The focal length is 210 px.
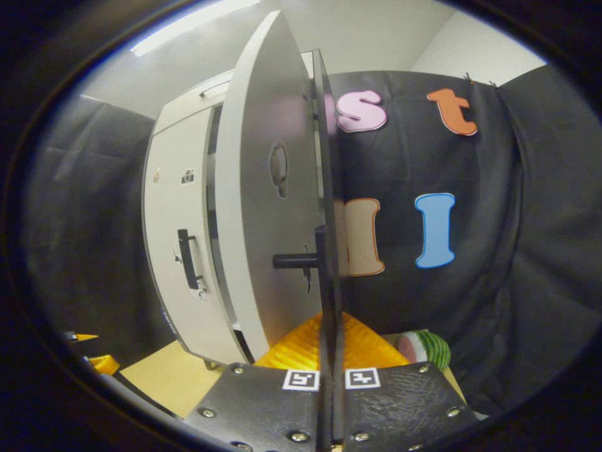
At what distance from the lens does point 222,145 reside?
0.328ft

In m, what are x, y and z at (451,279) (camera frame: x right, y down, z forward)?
(0.590, 0.244, 0.607)

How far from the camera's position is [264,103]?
12.3 centimetres

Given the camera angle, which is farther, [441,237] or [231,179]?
[441,237]

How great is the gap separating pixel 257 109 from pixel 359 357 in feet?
0.588

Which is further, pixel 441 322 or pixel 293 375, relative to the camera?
pixel 441 322

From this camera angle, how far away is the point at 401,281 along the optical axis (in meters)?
0.679

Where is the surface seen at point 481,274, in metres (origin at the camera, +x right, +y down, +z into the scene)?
(0.727, 0.226, 0.550)

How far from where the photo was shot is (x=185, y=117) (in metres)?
0.417

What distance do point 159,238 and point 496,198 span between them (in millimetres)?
1132

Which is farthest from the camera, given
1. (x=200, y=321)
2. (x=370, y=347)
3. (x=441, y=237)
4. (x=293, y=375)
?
(x=441, y=237)

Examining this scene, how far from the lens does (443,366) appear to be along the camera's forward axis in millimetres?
344

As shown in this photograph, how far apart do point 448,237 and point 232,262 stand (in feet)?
2.483

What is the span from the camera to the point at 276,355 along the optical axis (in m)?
0.089

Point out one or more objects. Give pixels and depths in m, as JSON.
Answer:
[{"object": "watermelon-patterned toy", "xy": [424, 348], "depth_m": 0.436}]

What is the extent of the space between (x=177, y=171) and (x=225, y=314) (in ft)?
1.359

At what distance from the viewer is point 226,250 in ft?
0.338

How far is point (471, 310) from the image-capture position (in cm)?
58.6
